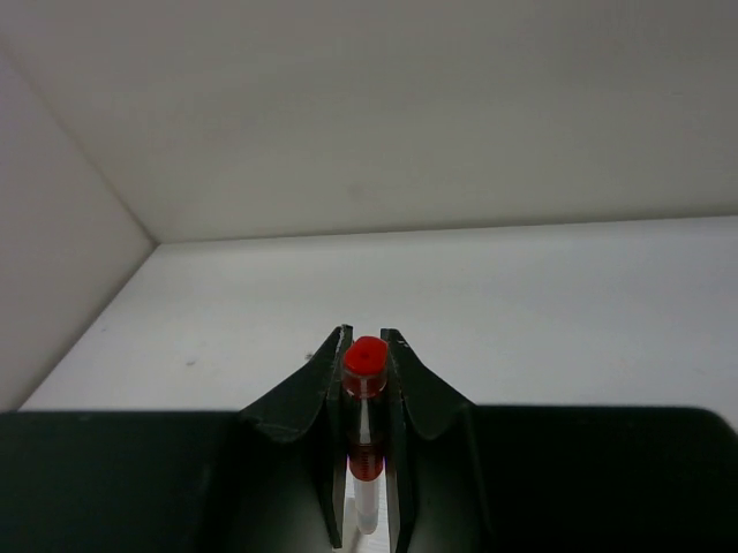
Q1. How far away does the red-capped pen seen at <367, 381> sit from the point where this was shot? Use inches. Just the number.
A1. 3.9

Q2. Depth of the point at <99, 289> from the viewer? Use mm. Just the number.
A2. 887

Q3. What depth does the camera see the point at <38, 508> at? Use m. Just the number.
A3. 0.030

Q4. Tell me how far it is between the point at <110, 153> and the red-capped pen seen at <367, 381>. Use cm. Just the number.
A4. 87.8

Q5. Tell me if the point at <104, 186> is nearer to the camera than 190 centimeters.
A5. yes

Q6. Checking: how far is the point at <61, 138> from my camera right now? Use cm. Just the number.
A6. 81.1

